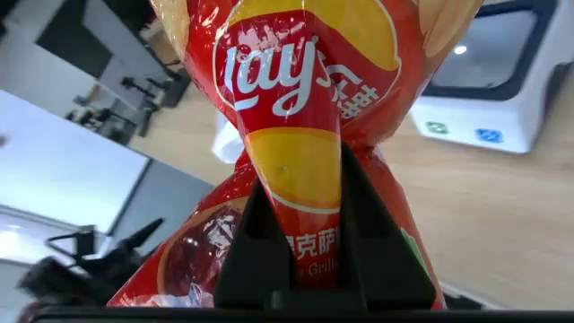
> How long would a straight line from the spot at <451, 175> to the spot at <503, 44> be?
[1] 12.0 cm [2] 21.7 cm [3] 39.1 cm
[1]
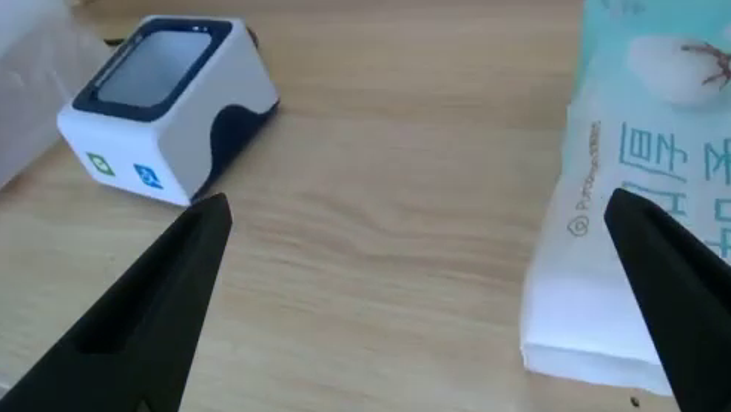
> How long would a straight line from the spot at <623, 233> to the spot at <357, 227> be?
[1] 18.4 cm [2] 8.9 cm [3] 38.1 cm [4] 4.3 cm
[1]
